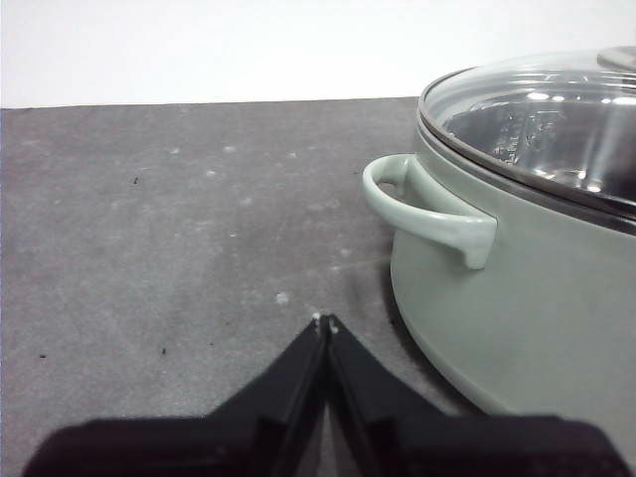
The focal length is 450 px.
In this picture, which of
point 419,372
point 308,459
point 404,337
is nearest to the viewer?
point 308,459

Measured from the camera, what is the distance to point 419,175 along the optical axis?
221 mm

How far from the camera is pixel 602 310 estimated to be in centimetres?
16.3

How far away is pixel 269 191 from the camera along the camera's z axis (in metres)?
0.47

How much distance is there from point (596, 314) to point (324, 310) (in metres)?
0.18

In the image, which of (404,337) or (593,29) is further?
(593,29)

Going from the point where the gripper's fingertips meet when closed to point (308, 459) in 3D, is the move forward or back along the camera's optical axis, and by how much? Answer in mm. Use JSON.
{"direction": "back", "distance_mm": 34}

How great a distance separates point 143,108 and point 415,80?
441mm

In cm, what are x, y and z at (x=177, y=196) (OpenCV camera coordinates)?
(-15.1, -4.4, 46.0)

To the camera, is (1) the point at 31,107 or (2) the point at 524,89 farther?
(1) the point at 31,107

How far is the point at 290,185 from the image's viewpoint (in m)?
0.48

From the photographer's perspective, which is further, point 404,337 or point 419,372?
point 404,337

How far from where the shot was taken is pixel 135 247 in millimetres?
380

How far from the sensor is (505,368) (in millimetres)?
206

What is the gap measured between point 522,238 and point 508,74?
0.592ft

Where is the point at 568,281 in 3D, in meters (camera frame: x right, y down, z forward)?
(0.090, 0.016, 0.168)

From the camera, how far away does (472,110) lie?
0.30m

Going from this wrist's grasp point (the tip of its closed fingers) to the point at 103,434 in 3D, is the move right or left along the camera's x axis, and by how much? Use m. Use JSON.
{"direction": "left", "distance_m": 0.027}

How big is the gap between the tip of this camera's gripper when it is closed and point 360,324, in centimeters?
17.8

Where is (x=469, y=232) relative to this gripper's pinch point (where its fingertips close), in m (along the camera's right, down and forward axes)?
(0.058, -0.030, 0.049)

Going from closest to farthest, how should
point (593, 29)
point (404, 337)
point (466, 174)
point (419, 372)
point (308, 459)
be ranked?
point (308, 459), point (466, 174), point (419, 372), point (404, 337), point (593, 29)

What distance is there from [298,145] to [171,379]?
377mm

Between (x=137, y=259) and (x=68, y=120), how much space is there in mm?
408

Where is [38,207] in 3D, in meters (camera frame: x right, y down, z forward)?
(-0.276, -0.031, 0.436)

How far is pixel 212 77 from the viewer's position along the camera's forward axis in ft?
2.33

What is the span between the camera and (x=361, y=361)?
0.328 feet

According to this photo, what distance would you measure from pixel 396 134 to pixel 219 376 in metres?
0.44
